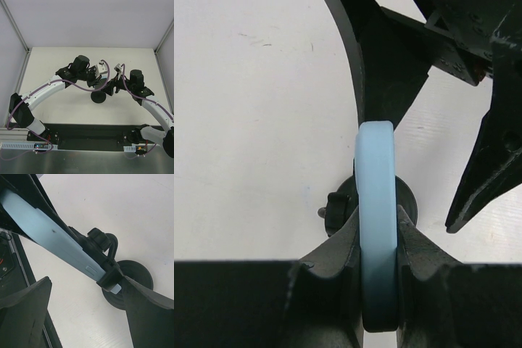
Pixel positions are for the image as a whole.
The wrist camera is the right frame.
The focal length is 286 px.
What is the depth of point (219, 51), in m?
0.404
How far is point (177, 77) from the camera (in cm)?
40.3
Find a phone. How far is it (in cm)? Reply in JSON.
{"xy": [376, 188], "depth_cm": 9.0}
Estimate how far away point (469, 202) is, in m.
0.140
